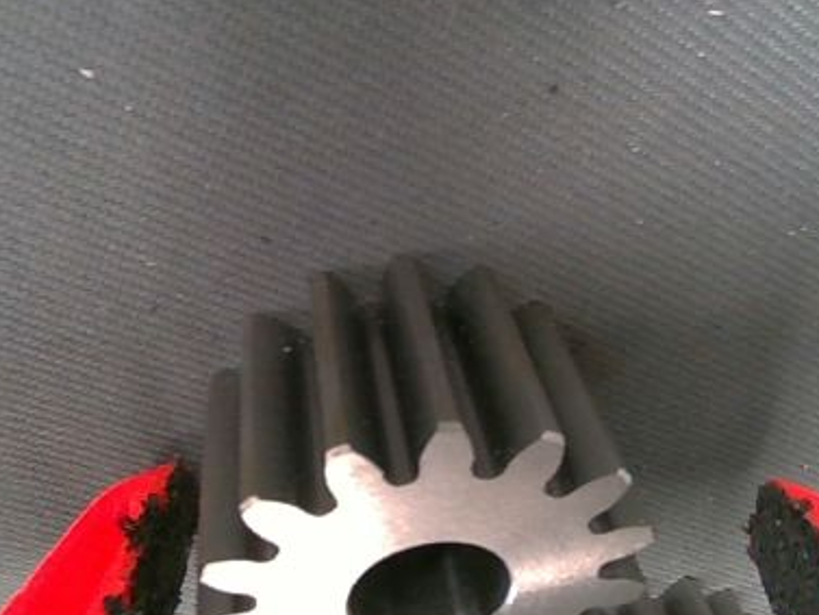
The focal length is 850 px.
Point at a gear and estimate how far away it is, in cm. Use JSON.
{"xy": [418, 455], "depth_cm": 6.7}
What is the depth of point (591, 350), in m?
0.09
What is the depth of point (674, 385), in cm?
9.9
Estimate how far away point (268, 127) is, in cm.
7.4
